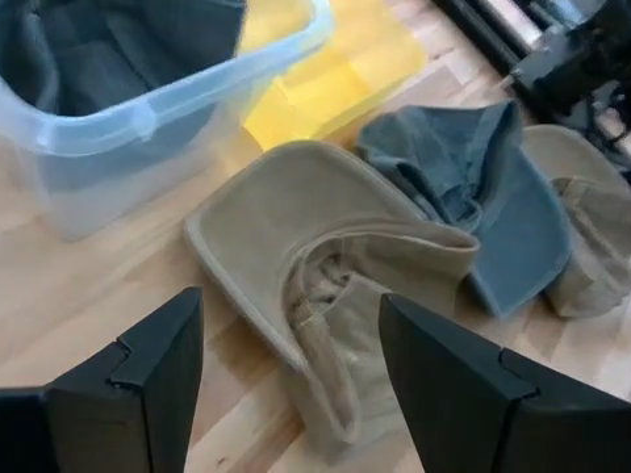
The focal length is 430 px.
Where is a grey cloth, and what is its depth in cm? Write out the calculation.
Pixel: (446, 151)
Edge pixels: (420, 108), (557, 273)
Size in the image = sqrt((557 - 420)**2 + (273 - 108)**2) = 214 px
Real size ~ 22.1 cm
Depth = focal length * real size / size in the image = 430 * 22.1 / 214 = 44.4 cm
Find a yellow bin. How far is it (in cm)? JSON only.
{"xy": [335, 86], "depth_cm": 45.2}
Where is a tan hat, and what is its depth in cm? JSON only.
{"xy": [613, 214], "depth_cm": 51.2}
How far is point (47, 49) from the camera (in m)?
0.263
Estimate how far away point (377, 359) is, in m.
0.326
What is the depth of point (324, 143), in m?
0.344
